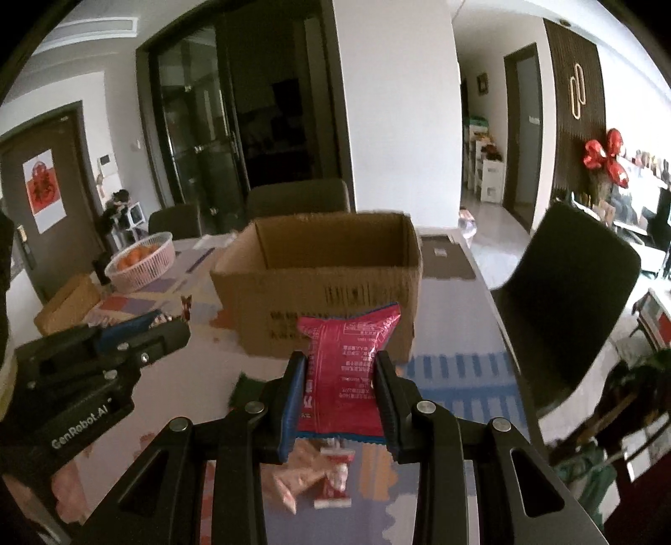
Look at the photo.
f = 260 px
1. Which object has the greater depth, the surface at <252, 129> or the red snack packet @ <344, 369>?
the surface at <252, 129>
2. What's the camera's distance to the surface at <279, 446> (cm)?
6.2 centimeters
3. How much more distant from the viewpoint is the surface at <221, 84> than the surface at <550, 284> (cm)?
64.0 centimeters
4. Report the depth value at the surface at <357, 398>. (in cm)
10.4 centimeters
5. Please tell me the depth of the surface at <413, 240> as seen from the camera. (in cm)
27.7 centimeters
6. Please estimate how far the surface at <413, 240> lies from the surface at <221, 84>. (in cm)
177.4 centimeters
